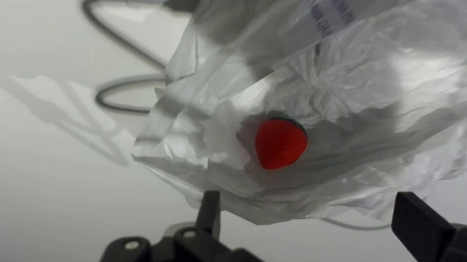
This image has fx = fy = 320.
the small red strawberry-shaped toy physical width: 0.045 m.
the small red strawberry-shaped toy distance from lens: 0.263 m.
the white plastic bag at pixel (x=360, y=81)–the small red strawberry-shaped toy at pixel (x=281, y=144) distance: 0.083 m.
